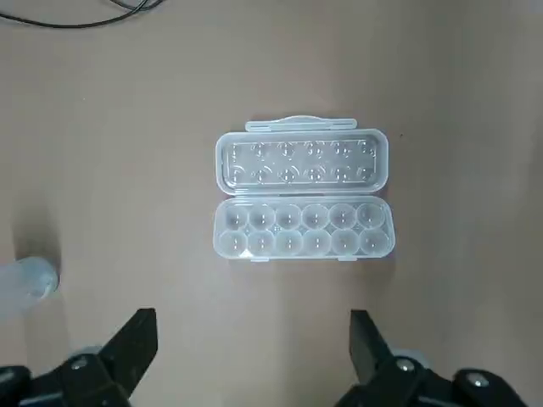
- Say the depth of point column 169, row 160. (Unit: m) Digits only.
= 0.612
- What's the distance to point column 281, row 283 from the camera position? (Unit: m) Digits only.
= 0.623
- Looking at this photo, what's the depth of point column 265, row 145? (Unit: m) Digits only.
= 0.597
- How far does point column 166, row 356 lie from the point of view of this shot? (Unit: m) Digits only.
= 0.650
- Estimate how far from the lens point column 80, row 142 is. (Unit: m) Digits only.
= 0.616
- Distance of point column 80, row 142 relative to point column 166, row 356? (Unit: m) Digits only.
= 0.447
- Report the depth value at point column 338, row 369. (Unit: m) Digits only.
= 0.629
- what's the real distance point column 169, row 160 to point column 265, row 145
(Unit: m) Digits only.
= 0.181
